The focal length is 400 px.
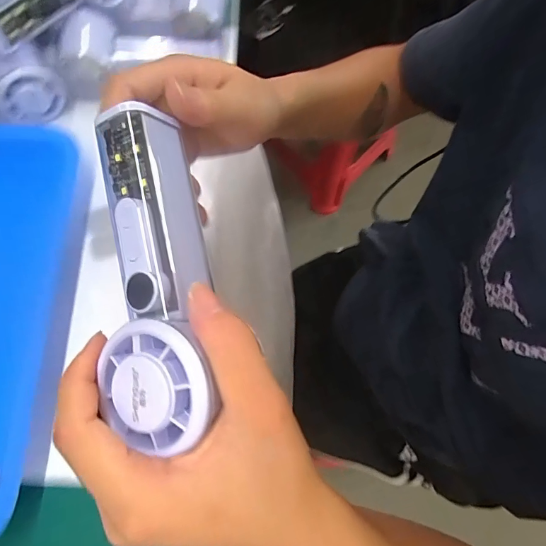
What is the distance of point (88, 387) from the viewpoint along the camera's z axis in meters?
0.162

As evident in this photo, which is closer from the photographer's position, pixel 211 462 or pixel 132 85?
pixel 211 462

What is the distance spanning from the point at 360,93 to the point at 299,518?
1.105 ft

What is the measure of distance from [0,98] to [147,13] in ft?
0.552

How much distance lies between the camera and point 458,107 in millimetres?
339

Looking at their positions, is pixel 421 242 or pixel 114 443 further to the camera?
pixel 421 242

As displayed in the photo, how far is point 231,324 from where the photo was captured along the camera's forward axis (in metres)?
0.159

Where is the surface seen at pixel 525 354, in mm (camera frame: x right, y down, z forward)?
(176, 57, 276)

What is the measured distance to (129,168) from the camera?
0.598 ft

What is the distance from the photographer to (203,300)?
159 mm

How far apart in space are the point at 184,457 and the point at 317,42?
748 millimetres

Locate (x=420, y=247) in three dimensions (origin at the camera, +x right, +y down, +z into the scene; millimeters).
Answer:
(158, -27, 424)

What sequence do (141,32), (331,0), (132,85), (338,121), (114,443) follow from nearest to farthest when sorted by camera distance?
(114,443), (132,85), (338,121), (141,32), (331,0)

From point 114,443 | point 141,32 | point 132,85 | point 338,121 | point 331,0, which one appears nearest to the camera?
point 114,443

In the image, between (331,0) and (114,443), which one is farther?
(331,0)

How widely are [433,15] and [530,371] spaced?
70.1cm

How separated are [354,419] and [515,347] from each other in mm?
206

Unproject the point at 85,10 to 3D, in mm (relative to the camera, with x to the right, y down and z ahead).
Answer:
(-177, -246, 372)

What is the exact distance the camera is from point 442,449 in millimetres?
394

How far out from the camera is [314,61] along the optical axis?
2.455 ft

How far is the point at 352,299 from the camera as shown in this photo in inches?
17.95

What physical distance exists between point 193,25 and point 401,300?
364 mm

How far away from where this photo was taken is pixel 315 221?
1229mm
